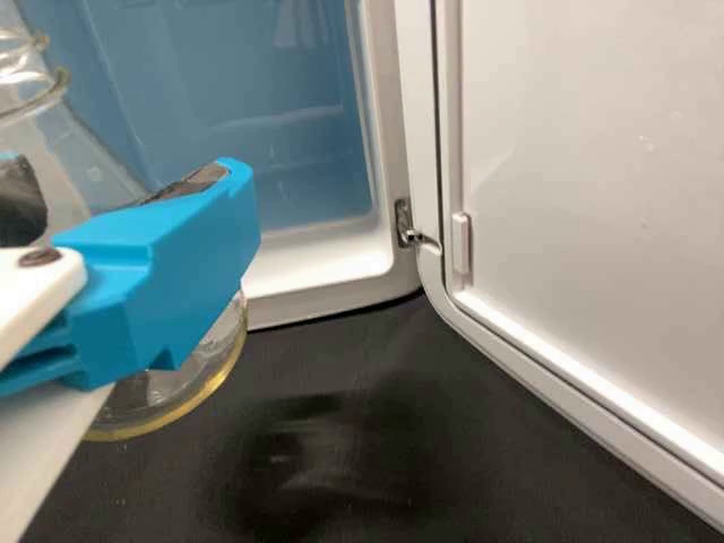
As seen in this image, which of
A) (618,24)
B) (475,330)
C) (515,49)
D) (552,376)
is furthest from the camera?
(475,330)

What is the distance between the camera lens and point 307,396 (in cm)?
28.0

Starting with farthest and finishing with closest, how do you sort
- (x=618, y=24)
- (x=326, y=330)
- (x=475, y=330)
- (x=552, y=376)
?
1. (x=326, y=330)
2. (x=475, y=330)
3. (x=552, y=376)
4. (x=618, y=24)

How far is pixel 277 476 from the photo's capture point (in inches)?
9.50

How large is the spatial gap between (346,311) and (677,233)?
0.694 feet

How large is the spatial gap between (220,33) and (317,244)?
20.7 centimetres

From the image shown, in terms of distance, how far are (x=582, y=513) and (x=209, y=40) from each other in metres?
0.423

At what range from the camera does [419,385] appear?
0.273 m

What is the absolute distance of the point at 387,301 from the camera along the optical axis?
337mm

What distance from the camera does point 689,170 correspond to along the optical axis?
0.489 ft

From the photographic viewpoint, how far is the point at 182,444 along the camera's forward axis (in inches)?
10.53

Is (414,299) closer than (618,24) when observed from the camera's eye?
No

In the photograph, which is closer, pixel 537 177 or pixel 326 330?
pixel 537 177

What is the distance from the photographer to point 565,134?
182mm

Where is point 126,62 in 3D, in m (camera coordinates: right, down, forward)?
(-0.194, -0.176, 0.419)

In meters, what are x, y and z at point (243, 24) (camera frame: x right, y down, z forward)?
(-0.095, -0.206, 0.414)

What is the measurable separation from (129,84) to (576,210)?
0.391 meters

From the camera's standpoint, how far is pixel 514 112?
7.84 inches

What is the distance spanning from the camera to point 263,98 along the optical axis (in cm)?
44.4

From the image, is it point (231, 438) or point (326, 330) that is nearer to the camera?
point (231, 438)

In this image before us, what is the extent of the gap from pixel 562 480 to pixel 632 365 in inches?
2.41

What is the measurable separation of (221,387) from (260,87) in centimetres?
27.3

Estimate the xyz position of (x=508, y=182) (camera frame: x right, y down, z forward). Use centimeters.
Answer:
(6.6, -3.9, 21.7)
